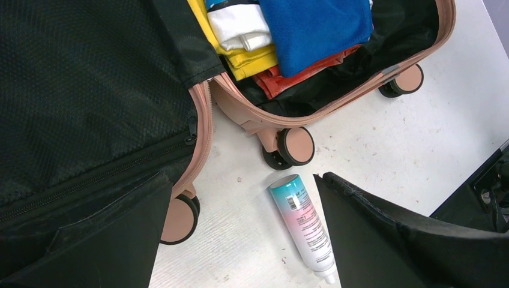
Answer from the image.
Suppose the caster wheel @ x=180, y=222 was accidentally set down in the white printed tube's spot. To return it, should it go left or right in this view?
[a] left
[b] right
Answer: a
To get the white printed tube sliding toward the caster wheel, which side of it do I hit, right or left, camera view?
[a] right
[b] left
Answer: a
